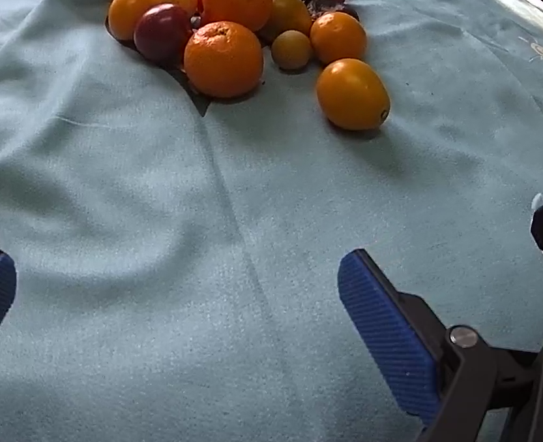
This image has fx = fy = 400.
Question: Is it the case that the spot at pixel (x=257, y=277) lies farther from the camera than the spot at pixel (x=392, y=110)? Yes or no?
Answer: no

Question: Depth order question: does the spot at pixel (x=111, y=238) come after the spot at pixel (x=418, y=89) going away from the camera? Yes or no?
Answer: no

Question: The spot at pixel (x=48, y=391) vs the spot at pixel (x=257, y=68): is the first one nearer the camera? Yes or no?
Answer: yes

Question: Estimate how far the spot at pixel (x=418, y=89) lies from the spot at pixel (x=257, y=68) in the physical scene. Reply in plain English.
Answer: Straight-line distance, the spot at pixel (x=257, y=68) to the spot at pixel (x=418, y=89): 4.7in.

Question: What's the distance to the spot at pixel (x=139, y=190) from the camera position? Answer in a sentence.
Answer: Along the camera's viewing axis, the spot at pixel (x=139, y=190) is 7.0in out.

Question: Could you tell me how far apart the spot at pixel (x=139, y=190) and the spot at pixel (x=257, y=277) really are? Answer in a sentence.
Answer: The vector from the spot at pixel (x=139, y=190) to the spot at pixel (x=257, y=277) has a length of 2.7in.

